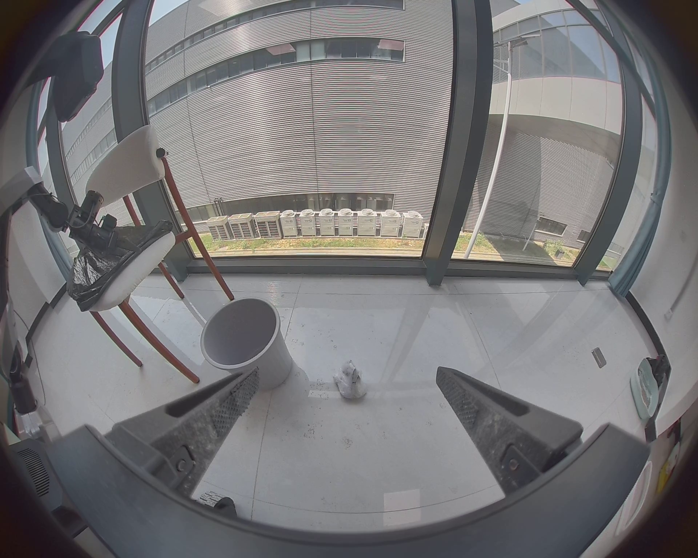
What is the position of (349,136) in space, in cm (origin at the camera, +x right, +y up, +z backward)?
(0.7, 56.4, -63.2)

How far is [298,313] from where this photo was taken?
2.571ft

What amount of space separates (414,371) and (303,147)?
3.110 ft

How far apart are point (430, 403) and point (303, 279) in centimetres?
76.9

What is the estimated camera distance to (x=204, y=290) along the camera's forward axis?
88.6cm

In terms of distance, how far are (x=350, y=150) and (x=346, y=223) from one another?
33.0 cm

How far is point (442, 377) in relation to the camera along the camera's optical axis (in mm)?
83

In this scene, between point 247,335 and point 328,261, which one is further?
point 328,261

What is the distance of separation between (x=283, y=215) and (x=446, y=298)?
0.883m

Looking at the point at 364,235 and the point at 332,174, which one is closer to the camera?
the point at 332,174

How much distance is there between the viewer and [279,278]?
0.957 m

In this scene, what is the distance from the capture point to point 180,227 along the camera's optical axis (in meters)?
0.866

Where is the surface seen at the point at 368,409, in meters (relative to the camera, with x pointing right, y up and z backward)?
(0.060, -0.392, -0.497)

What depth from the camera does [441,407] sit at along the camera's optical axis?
0.484 meters

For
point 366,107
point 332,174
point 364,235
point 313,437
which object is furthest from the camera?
point 364,235

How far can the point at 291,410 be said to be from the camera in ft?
1.609

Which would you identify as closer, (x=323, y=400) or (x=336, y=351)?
(x=323, y=400)

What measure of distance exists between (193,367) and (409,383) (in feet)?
2.618

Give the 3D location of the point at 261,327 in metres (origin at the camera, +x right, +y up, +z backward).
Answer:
(-0.280, -0.155, -0.568)

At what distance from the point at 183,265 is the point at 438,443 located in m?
1.498

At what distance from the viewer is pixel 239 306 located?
1.711 feet

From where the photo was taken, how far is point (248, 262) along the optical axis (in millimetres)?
993

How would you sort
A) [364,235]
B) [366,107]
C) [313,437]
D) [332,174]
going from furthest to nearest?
1. [364,235]
2. [332,174]
3. [366,107]
4. [313,437]
